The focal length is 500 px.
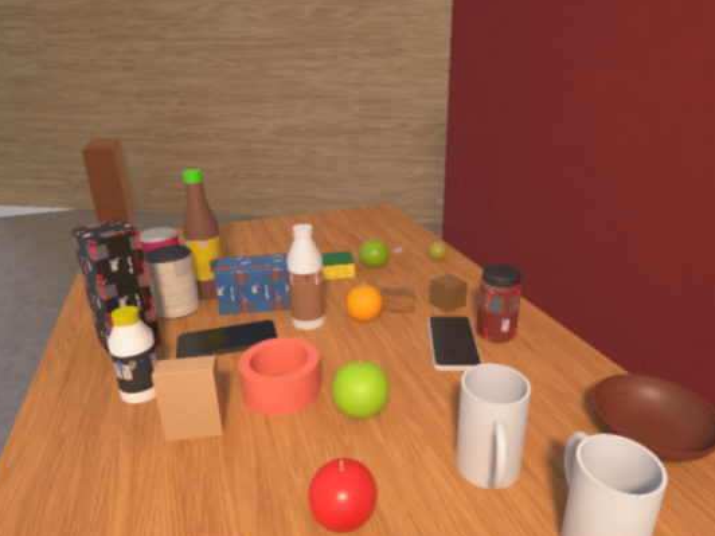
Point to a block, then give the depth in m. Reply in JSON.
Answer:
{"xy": [398, 300], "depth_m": 0.854}

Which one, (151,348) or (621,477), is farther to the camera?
(151,348)

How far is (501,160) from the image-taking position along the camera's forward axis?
3.929 ft

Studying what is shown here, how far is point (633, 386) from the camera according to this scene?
0.626 metres

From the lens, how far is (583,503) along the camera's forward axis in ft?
1.343

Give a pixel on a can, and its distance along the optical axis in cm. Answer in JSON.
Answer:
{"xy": [172, 281], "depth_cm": 83.6}

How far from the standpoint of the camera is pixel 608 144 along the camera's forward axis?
34.59 inches

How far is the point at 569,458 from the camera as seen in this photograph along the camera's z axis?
0.486m

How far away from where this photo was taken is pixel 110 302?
2.355 ft

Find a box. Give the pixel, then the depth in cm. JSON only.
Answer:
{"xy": [190, 398], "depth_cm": 58.2}

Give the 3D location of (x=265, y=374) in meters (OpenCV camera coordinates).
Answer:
(-0.127, 0.147, 0.707)

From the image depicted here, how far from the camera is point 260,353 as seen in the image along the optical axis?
0.690 m

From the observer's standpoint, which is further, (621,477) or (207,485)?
(207,485)

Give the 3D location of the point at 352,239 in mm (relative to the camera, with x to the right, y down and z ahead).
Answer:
(-11, -67, 1193)

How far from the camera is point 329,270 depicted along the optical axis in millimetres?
983

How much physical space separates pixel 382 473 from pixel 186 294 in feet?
1.561

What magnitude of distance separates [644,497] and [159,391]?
481 millimetres

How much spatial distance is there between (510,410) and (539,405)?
0.182 metres

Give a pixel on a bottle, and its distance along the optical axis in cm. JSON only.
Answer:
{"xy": [305, 280], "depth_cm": 78.7}

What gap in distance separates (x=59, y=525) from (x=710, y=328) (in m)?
0.875
